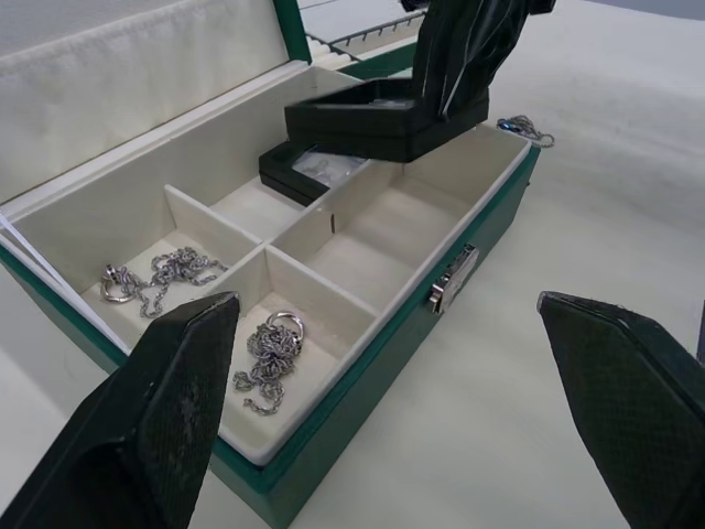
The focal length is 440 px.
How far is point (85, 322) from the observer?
0.160 m

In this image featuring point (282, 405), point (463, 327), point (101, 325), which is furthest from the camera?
point (463, 327)

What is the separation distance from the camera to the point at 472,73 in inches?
6.46

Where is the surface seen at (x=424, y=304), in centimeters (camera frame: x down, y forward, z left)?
(1.7, 18.3, -3.1)

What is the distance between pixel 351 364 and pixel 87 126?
18.8 cm

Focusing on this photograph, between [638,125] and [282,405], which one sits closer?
[282,405]

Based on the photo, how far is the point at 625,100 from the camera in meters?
0.406

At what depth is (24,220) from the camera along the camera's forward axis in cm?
19.4

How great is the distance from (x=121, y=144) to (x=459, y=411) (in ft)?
0.745

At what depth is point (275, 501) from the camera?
0.137 metres

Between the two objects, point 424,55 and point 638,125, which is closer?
point 424,55

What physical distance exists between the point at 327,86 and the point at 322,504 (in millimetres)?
256

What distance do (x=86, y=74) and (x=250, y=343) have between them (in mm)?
159

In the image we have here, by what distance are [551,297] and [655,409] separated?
0.035 m

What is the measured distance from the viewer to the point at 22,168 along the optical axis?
206mm

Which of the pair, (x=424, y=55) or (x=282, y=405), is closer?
(x=424, y=55)

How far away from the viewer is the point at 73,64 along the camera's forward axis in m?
0.211

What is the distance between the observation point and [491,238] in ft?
0.807

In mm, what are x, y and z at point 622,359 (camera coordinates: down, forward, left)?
(16, 72, -45)

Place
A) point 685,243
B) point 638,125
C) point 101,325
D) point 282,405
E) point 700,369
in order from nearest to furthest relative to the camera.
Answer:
point 700,369 → point 101,325 → point 282,405 → point 685,243 → point 638,125

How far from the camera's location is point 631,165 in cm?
33.6

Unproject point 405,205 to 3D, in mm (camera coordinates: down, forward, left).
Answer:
(-39, 291, -36)

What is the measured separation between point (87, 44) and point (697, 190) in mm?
405
